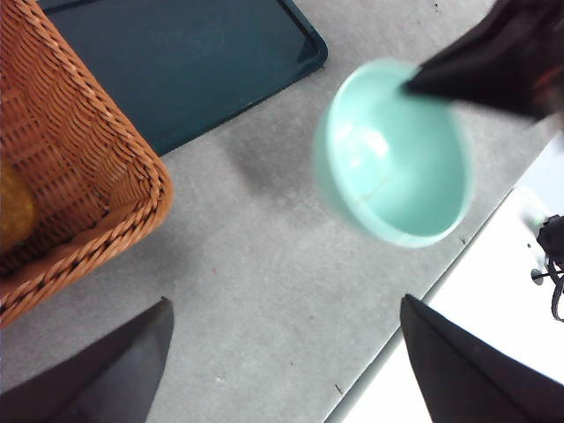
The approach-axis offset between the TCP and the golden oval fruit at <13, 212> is 11.9cm.
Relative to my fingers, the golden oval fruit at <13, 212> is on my left.
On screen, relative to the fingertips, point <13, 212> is higher.
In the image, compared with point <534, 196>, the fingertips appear lower.
